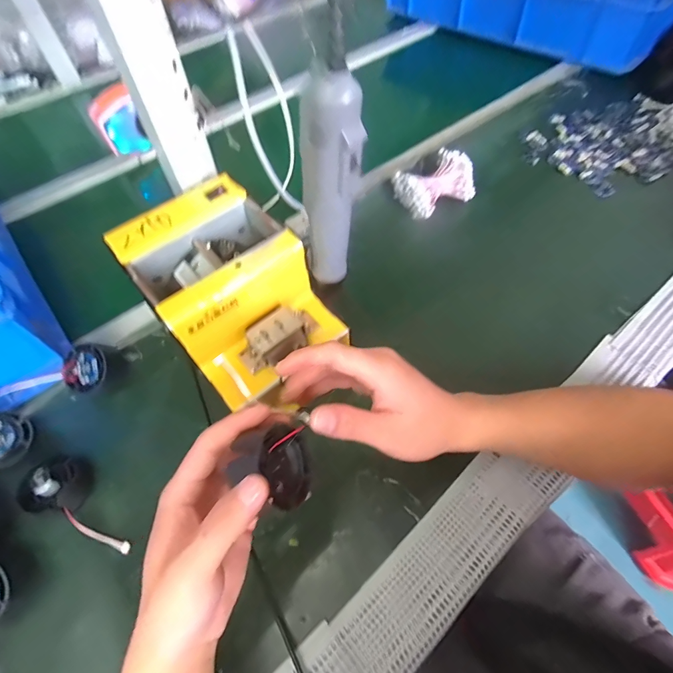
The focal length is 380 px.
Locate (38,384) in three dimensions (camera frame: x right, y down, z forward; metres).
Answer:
(-0.319, 0.052, 0.405)

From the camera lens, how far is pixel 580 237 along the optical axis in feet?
1.829

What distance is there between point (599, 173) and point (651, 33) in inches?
12.87

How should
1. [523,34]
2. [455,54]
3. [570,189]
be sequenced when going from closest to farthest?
1. [570,189]
2. [523,34]
3. [455,54]

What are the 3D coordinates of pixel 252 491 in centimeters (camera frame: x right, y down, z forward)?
(-4.5, 8.4, 20.4)

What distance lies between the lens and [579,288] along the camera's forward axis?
0.585 meters

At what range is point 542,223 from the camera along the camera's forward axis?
1.894ft

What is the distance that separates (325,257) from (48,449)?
0.327m

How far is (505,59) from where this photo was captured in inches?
31.39

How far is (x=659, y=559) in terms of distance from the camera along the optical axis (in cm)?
88.7

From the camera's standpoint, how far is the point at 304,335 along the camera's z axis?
1.065ft

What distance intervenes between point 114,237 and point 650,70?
93.7 centimetres

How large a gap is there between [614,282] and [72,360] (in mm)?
701

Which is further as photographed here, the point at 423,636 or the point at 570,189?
the point at 570,189

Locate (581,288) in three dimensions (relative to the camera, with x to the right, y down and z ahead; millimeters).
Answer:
(377, -74, 582)

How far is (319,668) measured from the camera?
0.887 feet

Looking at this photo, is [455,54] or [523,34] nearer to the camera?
[523,34]

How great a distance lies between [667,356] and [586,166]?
0.331m

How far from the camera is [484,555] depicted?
311 millimetres

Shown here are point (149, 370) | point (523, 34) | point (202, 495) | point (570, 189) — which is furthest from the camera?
point (523, 34)

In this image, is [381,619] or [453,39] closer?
[381,619]

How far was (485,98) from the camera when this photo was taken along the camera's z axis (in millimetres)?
844

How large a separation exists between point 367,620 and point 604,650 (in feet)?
0.854
